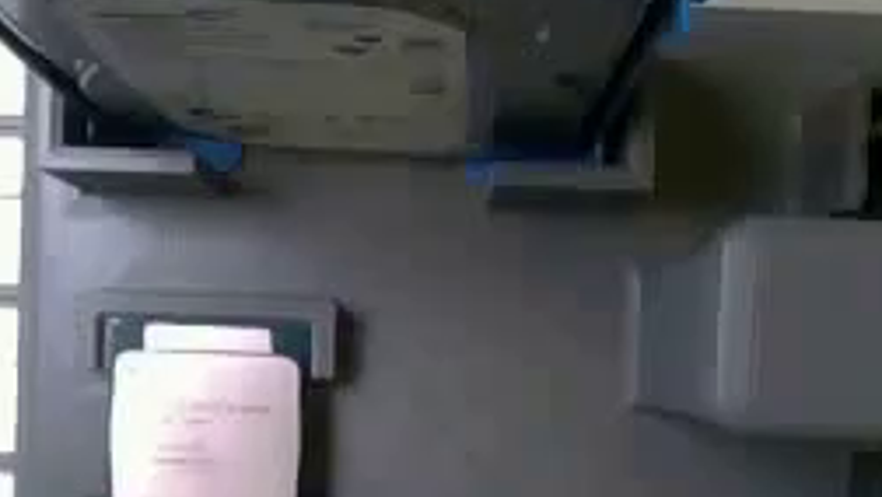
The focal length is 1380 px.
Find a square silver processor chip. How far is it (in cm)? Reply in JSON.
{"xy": [204, 425], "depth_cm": 30.8}
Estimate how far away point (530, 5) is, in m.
0.193
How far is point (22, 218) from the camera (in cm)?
32.2
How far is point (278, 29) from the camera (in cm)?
20.9
